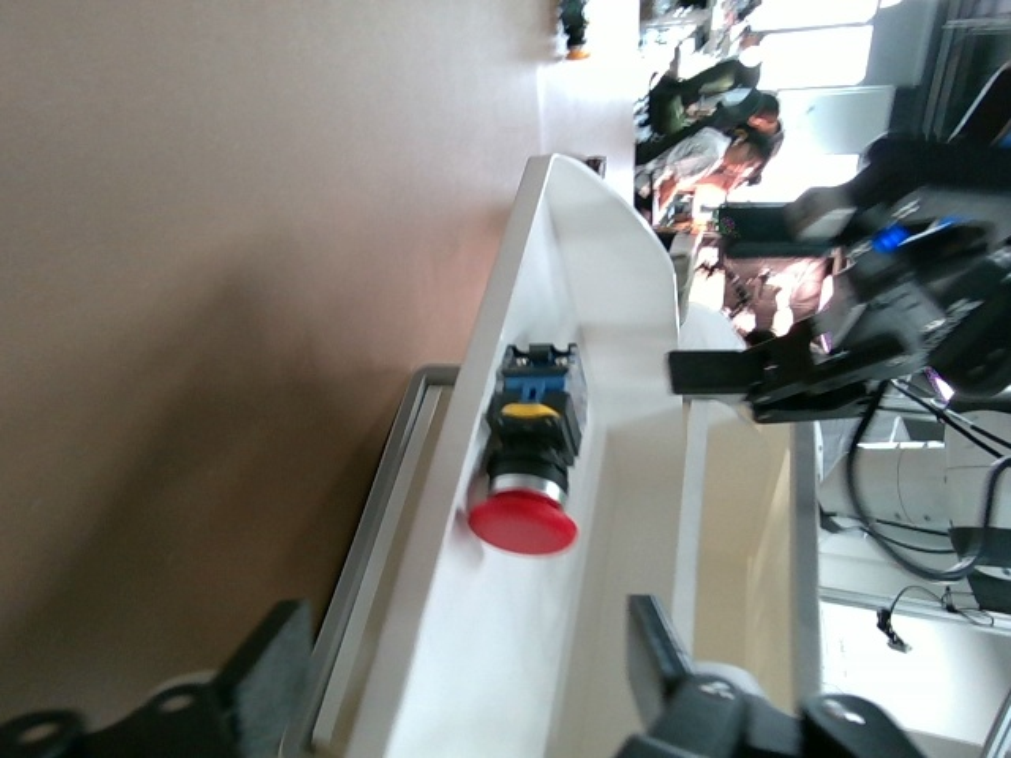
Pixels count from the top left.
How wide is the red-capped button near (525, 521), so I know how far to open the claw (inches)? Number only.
1.5
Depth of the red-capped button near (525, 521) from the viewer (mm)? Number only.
214
